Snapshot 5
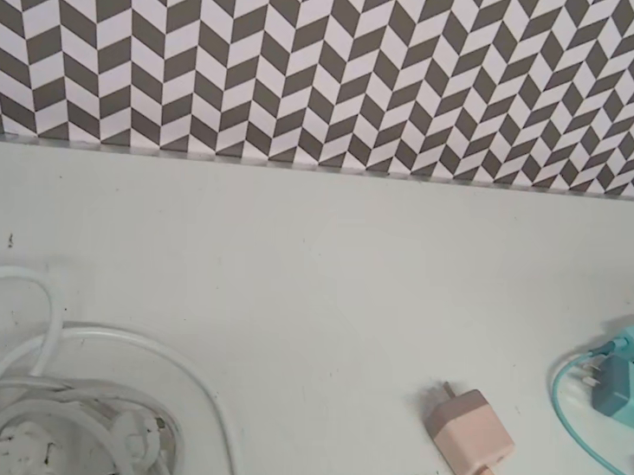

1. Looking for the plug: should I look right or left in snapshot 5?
Right.
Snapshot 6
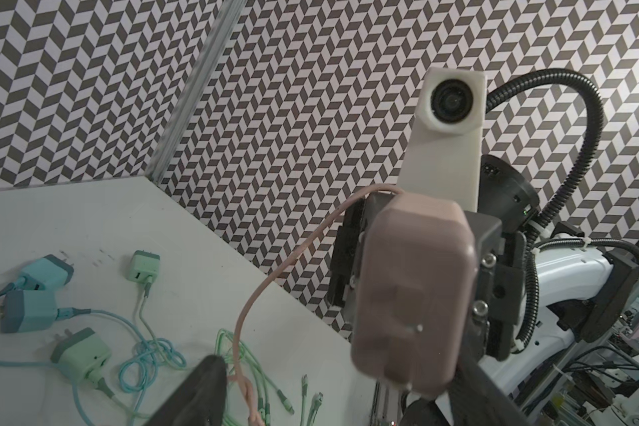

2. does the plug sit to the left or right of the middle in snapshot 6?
Left.
